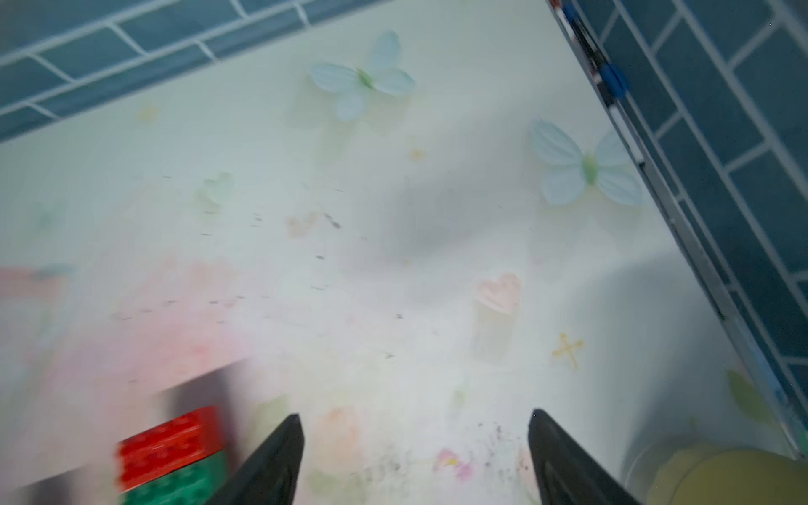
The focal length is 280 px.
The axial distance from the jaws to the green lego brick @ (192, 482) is 0.05 m.
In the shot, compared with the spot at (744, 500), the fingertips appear higher.
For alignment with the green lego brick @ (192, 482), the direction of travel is left.
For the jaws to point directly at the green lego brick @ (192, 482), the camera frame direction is down.
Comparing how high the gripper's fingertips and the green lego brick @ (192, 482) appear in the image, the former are higher.
